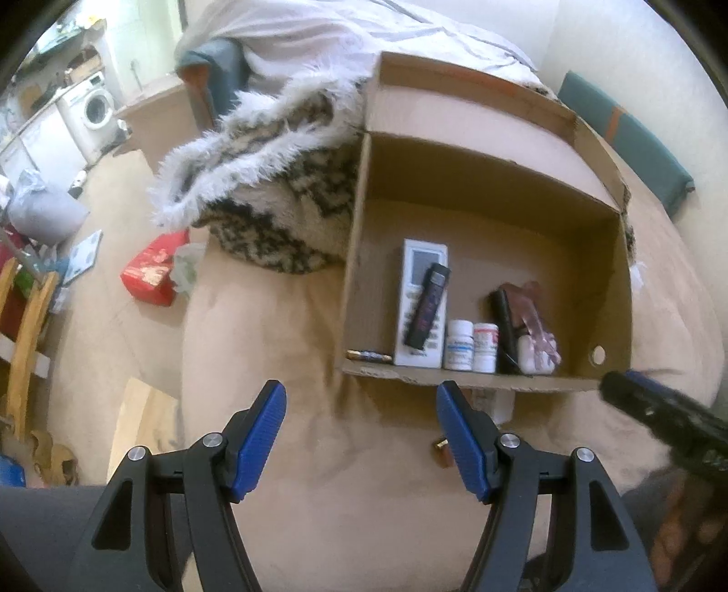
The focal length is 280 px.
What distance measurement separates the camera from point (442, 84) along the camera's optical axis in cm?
26.2

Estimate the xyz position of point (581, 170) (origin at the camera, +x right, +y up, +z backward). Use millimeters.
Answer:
(252, 161, -218)

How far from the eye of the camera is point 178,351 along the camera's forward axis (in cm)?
70.0

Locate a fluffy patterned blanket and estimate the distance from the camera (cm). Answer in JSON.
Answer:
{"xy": [273, 191], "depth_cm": 25.5}

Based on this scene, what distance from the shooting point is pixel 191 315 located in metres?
0.275

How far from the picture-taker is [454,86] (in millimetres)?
261

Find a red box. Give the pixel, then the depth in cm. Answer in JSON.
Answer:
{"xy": [153, 269], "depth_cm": 71.4}

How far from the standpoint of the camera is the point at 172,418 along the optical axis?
511mm

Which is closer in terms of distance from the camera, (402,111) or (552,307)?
(402,111)

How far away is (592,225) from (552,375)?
0.597 feet

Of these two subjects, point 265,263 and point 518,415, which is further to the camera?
point 265,263

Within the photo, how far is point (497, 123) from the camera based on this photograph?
235mm

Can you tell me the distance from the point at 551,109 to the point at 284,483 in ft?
1.786

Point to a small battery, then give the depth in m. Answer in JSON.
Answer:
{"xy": [369, 356], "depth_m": 0.257}

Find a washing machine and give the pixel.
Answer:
(93, 107)

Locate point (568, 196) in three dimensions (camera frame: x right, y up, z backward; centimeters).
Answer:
(20.3, 11.1, -20.4)

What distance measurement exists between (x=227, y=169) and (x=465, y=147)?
0.236 m

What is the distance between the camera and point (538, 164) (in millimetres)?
198

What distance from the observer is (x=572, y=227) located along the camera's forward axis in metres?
0.255

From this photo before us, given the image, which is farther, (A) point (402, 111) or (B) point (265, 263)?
(B) point (265, 263)

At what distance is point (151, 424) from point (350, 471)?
588mm
